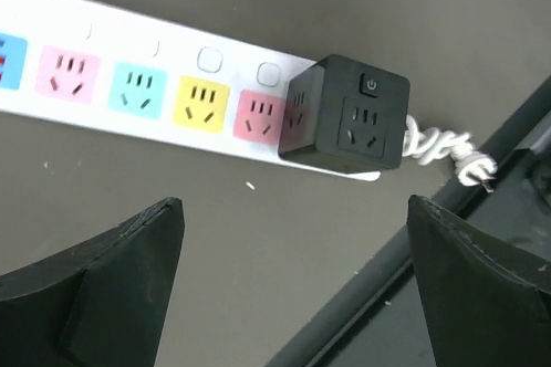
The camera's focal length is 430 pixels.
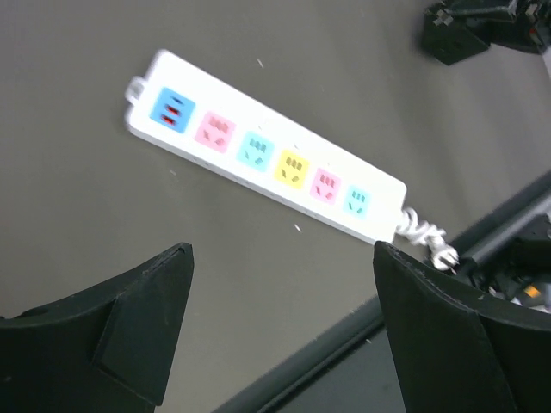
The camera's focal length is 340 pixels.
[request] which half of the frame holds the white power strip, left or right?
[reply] left
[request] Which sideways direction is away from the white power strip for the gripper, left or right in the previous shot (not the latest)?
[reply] right
